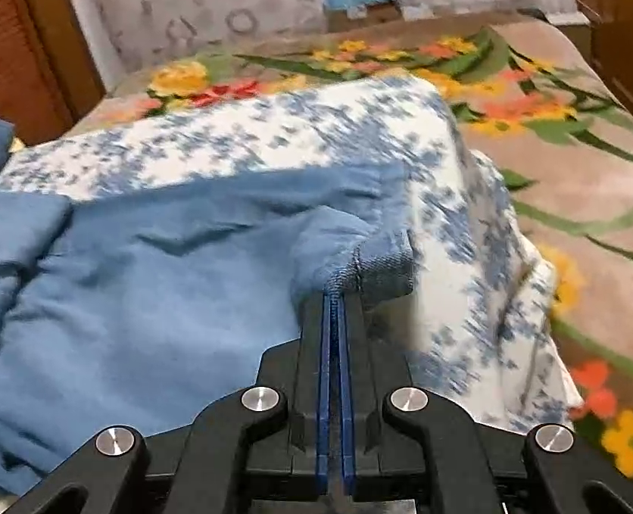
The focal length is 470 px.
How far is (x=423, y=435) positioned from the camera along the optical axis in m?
0.075

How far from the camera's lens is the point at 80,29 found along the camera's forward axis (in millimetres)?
2110

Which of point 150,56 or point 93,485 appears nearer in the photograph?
point 93,485

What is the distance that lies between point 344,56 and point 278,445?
1.356 meters

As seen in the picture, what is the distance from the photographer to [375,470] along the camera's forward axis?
7.3 cm

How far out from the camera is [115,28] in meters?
2.190

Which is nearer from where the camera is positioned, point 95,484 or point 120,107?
point 95,484

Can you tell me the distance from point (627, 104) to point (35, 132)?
2.053 m

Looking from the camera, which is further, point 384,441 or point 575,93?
point 575,93

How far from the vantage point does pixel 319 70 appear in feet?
4.102

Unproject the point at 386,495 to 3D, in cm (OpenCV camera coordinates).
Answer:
(1.1, 4.1, 7.5)

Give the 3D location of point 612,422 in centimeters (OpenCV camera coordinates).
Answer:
(30.5, 18.3, 42.2)

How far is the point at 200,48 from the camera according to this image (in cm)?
219.0

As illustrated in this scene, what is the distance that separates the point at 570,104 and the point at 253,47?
1073mm

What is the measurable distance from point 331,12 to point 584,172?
1.454 metres

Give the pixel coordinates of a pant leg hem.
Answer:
(381, 263)

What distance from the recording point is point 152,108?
1.277 meters

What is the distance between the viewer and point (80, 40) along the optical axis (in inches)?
83.65
